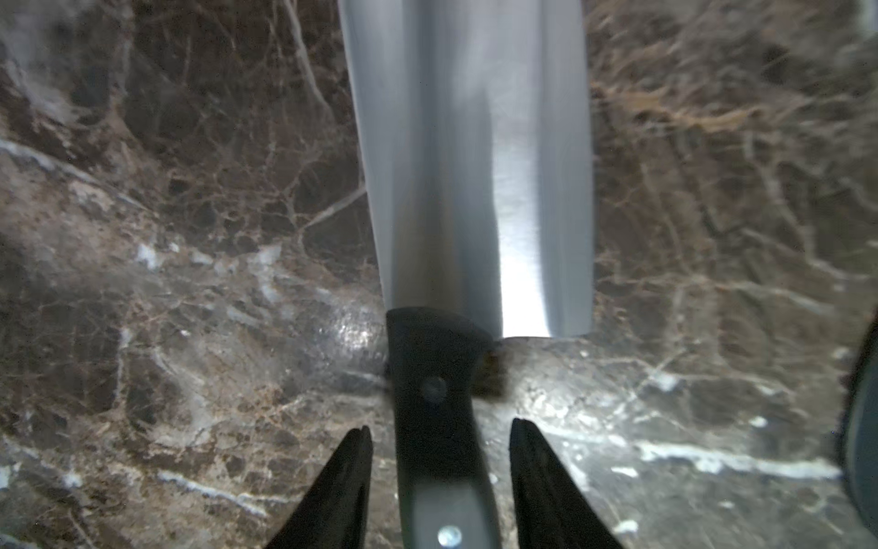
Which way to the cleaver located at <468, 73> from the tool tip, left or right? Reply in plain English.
From the hand's current position, the cleaver located at <468, 73> is to the right.
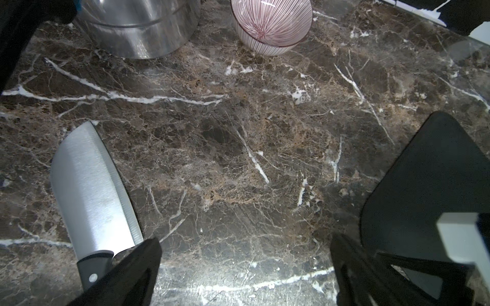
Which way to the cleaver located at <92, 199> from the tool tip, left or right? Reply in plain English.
From the hand's current position, the cleaver located at <92, 199> is to the left.
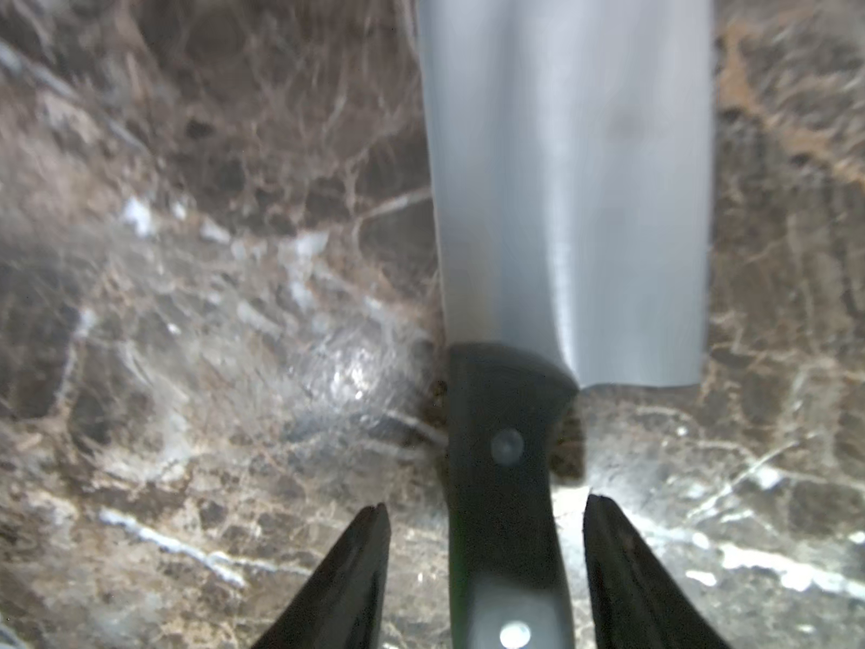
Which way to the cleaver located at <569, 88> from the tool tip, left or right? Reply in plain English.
From the hand's current position, the cleaver located at <569, 88> is to the right.
